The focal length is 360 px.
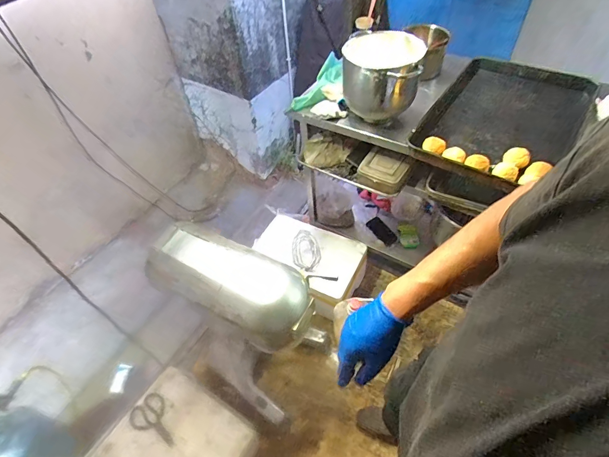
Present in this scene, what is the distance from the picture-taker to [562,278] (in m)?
0.24

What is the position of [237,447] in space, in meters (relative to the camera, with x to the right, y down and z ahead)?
(-0.206, 0.677, 1.113)

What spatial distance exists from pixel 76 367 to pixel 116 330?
32.0 centimetres

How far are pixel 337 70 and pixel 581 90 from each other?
0.77 meters

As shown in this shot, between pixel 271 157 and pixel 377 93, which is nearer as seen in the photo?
pixel 377 93

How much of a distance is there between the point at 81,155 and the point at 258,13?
132.0 centimetres

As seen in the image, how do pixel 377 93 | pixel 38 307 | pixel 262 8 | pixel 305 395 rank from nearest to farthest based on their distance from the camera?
pixel 377 93 < pixel 305 395 < pixel 262 8 < pixel 38 307

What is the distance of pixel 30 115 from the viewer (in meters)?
1.90

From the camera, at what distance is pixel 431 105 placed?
3.773ft

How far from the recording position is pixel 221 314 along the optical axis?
33.80 inches

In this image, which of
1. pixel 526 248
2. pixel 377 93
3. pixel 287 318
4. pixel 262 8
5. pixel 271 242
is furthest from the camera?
pixel 262 8

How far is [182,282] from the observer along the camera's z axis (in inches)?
35.06

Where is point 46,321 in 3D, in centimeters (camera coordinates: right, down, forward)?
(-161.4, 58.4, 222.1)

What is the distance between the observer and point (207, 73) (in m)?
2.26

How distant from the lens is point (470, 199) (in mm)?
1052

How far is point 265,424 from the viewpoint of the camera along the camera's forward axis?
1.28 m

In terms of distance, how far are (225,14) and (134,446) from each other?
193.7cm

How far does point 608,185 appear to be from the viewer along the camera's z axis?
0.23 metres

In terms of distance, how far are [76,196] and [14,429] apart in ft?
4.40

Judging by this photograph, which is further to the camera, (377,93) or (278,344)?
(377,93)

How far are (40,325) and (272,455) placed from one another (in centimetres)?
184.0

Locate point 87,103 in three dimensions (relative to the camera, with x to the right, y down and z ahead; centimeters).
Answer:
(-132.3, -76.4, 216.8)

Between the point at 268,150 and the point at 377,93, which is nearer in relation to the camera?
the point at 377,93
